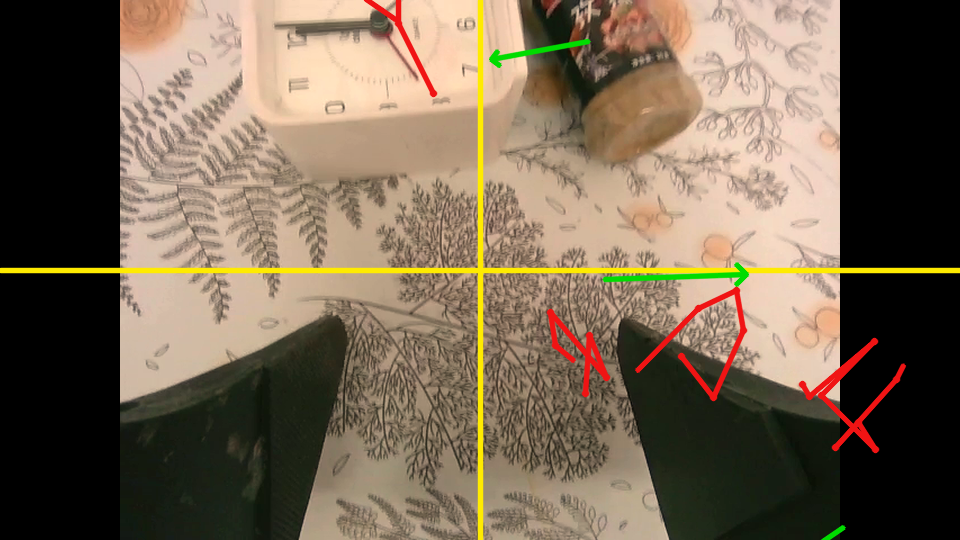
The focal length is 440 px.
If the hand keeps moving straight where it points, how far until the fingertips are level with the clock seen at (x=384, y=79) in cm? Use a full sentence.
The axial distance from the jaws to the clock seen at (x=384, y=79) is 5.8 centimeters.

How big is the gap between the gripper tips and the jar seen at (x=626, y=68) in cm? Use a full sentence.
The distance separating the jar seen at (x=626, y=68) from the fingertips is 9.7 centimeters.

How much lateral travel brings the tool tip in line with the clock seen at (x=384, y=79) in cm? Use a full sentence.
To line the gripper up with the clock seen at (x=384, y=79), it needs to move 3.2 centimeters to the left.

